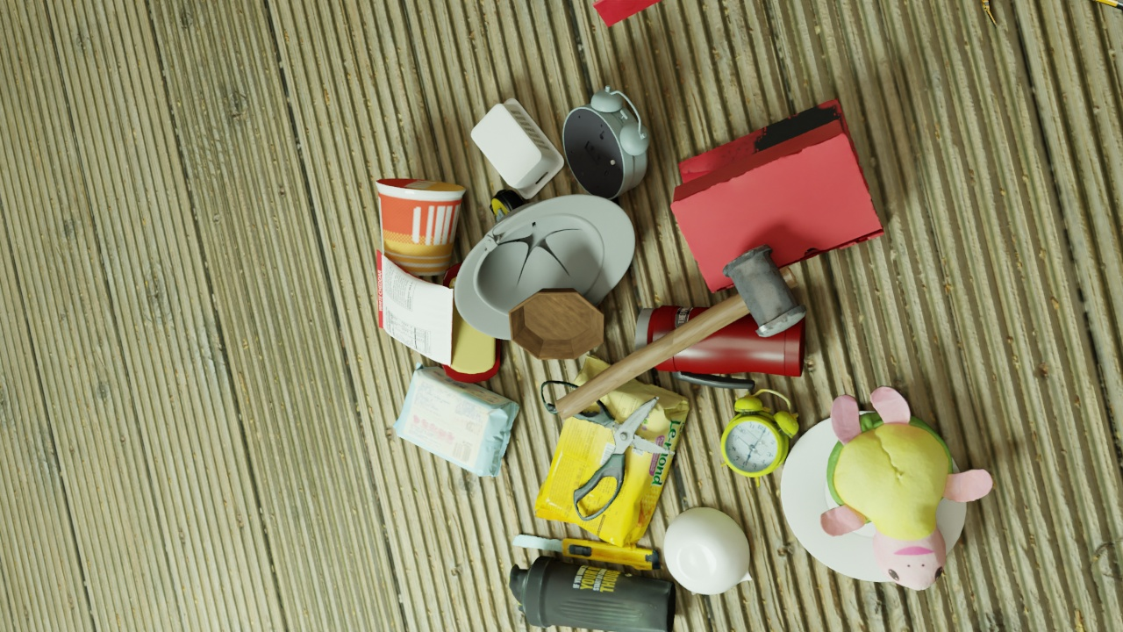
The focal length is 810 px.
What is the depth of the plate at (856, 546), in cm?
97.8
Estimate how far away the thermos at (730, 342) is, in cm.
100.9
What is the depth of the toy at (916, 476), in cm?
91.7
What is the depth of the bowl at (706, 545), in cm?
105.0
